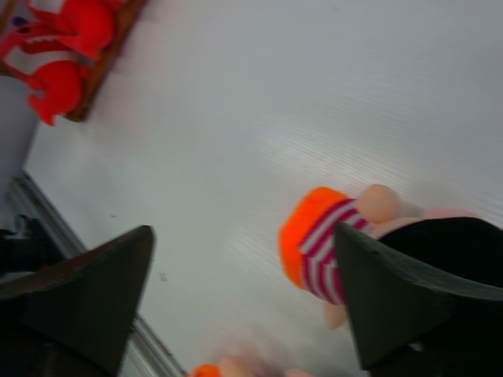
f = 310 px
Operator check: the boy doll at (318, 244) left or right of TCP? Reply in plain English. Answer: Right, judging by the image.
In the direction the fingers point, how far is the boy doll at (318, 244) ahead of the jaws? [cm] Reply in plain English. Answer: About 3.4 centimeters.
